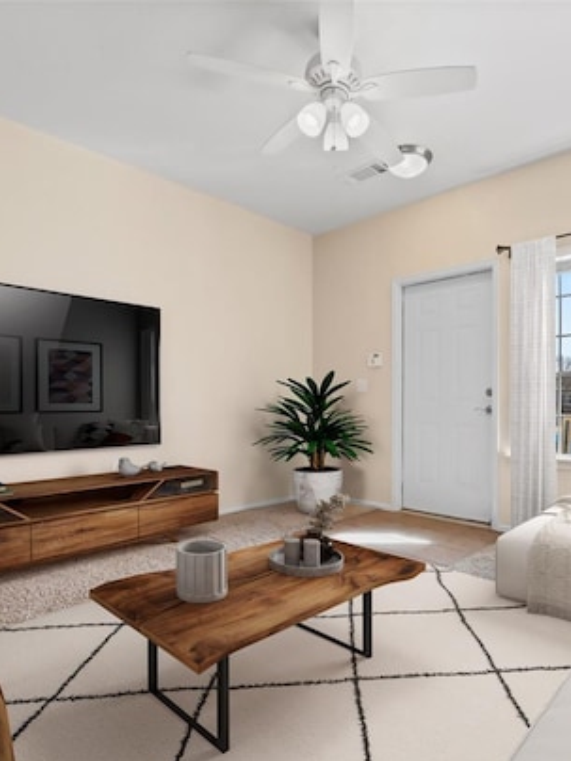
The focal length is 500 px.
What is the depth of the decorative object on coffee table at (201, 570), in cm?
159.6
